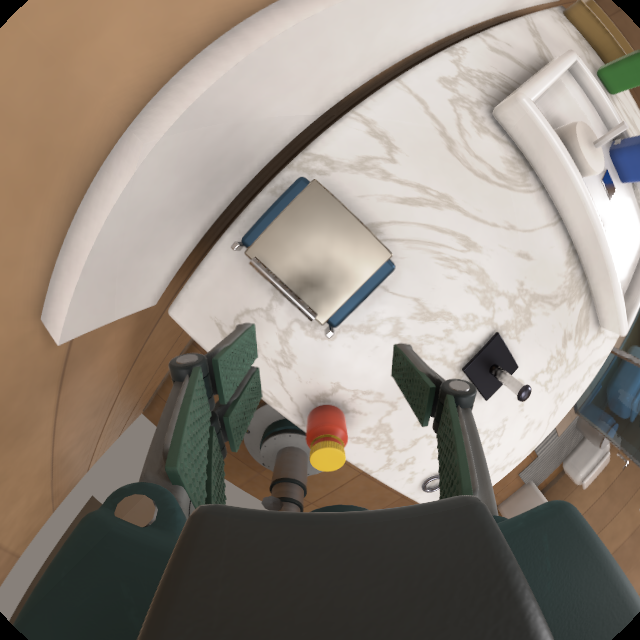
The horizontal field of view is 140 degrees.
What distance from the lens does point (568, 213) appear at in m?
0.28

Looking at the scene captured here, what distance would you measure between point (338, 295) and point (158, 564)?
293 mm

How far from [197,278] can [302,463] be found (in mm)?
1025

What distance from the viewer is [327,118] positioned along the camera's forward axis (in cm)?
40.3

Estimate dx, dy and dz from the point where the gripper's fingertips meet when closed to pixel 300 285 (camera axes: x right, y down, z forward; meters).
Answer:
(-0.027, -0.076, 0.129)

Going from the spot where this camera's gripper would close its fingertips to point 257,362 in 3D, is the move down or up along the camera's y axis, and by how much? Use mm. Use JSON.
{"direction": "down", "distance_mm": 29}

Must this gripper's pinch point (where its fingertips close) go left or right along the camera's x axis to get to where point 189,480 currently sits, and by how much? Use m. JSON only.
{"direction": "left", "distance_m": 0.039}

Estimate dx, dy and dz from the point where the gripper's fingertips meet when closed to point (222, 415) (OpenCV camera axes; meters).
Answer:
(-0.060, 0.020, -0.036)

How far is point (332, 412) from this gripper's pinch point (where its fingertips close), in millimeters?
230

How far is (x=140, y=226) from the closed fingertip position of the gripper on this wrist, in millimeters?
208

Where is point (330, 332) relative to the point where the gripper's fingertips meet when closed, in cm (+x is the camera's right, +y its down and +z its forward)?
(0.8, -2.1, 13.0)

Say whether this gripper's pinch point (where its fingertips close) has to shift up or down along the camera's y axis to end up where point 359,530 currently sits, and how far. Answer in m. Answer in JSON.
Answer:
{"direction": "up", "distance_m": 0.017}

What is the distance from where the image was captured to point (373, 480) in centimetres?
142.8

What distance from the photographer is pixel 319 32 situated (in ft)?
0.41

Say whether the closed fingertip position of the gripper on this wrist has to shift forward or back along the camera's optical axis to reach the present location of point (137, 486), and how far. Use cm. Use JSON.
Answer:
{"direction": "back", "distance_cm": 13.2}

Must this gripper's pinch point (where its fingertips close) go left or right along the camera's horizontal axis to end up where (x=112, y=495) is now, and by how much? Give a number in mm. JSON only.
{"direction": "left", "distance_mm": 50}

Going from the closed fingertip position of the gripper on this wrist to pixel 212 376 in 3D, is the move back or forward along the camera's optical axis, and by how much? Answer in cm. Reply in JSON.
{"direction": "back", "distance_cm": 4.3}

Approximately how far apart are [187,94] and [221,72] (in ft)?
0.09

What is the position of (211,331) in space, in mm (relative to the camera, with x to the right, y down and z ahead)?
(-164, 17, 371)

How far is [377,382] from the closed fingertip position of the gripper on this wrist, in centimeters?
24.3
